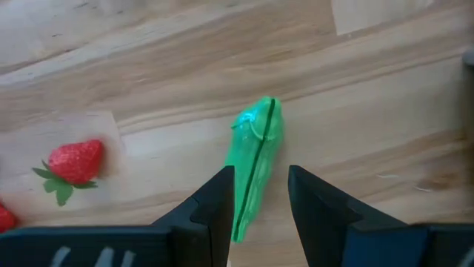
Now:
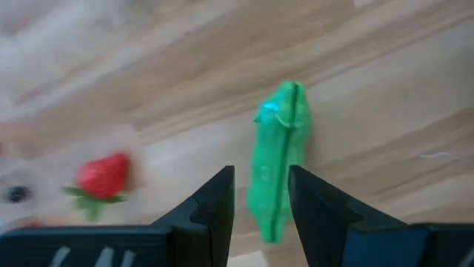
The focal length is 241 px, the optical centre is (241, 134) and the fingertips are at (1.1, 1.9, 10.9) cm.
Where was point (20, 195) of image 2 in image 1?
out of view
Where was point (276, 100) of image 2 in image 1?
[253, 112]
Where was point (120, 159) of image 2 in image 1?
[97, 146]
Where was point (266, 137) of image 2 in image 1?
[241, 144]
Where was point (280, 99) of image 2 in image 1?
[257, 111]
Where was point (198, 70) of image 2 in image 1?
[184, 69]
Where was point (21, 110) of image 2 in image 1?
out of view
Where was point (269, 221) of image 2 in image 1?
[236, 221]
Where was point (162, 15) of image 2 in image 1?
[155, 13]
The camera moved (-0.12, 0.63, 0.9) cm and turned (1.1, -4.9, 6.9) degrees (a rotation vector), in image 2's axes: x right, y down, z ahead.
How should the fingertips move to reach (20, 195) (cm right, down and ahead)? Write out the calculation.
Match in image 1: out of view, so can't triangulate
Depth by eye ≈ 21.8 cm
Right of the camera ≈ -20.3 cm
Down from the camera ≈ 5.6 cm
From the fingertips = (right, down, depth) - fingertips = (-20.3, 5.6, 21.8) - (1.1, 1.9, 10.9) = (-21.4, 3.7, 10.9) cm
Between the fingers? no
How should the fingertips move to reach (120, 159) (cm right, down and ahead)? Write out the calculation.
Match in image 1: (97, 146)
Lens distortion: small
Corrected for the turn = (97, 146) rotated by (-1.1, 4.9, -6.9) degrees = (126, 165)
Disparity in x = 126 - 120 = 6 px, too small to triangulate
Depth by eye ≈ 18.2 cm
Right of the camera ≈ -9.3 cm
Down from the camera ≈ 1.9 cm
From the fingertips = (right, down, depth) - fingertips = (-9.3, 1.9, 18.2) - (1.1, 1.9, 10.9) = (-10.4, 0.0, 7.3) cm
Between the fingers? no
